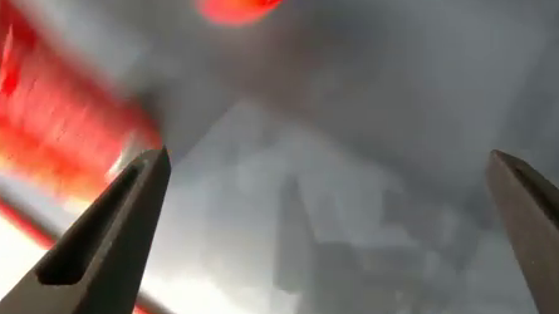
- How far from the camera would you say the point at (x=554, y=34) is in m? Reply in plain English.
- The point at (x=554, y=34) lies at roughly 0.300 meters from the camera.
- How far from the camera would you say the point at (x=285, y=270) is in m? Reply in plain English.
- The point at (x=285, y=270) lies at roughly 0.245 meters from the camera.
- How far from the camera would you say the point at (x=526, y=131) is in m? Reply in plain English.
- The point at (x=526, y=131) lies at roughly 0.275 meters from the camera.
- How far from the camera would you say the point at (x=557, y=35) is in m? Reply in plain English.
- The point at (x=557, y=35) lies at roughly 0.299 meters from the camera.
